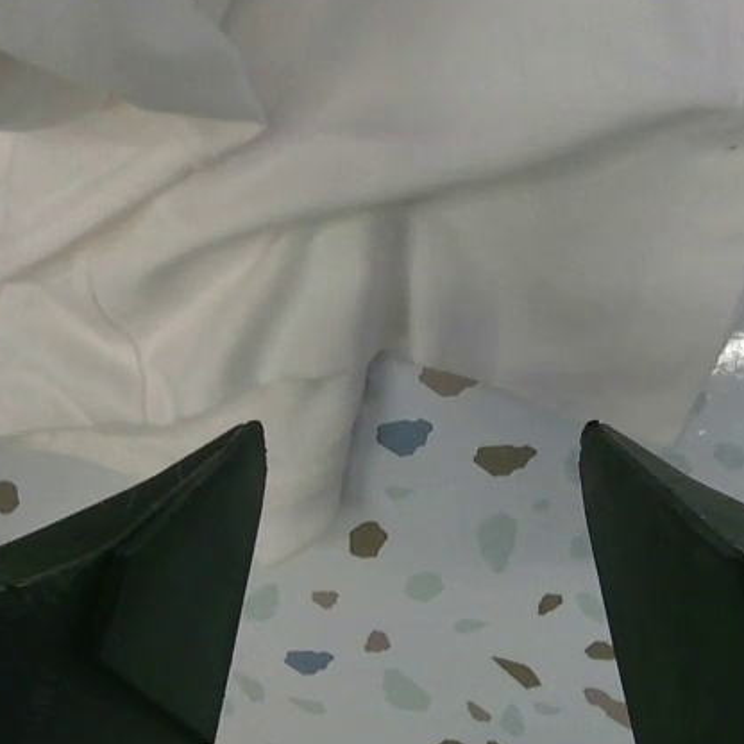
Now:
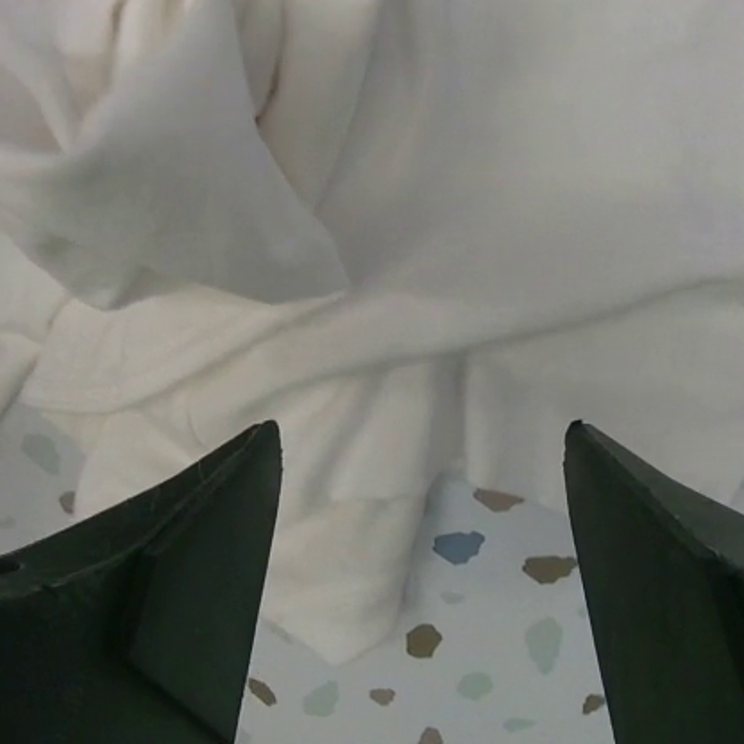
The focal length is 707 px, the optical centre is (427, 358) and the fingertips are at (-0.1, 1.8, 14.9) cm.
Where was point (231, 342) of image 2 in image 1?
[131, 191]
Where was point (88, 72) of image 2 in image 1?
out of view
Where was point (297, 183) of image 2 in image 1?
out of view
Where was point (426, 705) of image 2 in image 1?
[372, 607]
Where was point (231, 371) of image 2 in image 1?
[135, 227]
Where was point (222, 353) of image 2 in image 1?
[122, 205]
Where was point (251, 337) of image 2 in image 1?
[154, 184]
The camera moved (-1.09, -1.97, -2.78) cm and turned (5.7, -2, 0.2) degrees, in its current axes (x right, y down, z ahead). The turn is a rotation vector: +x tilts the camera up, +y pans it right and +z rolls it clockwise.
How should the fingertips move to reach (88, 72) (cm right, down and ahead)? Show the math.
Match in image 1: out of view, so can't triangulate
Depth ~ 14.7 cm
Right of the camera ~ -7.2 cm
Down from the camera ~ -6.0 cm
From the fingertips = (right, down, depth) - fingertips = (-7.2, -6.0, 14.7) - (-0.1, 1.8, 14.9) = (-7.1, -7.8, -0.2) cm
Between the fingers? no
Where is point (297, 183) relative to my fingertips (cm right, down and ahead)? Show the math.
Match in image 1: out of view, so can't triangulate
Depth ~ 19.8 cm
Right of the camera = (x - centre x) * depth / focal length = (297 - 427) * 19.8 / 707 = -3.6 cm
Down from the camera = (y - centre y) * depth / focal length = (183 - 358) * 19.8 / 707 = -4.9 cm
From the fingertips = (right, down, depth) - fingertips = (-3.6, -4.9, 19.8) - (-0.1, 1.8, 14.9) = (-3.5, -6.7, 4.9) cm
Between the fingers? no
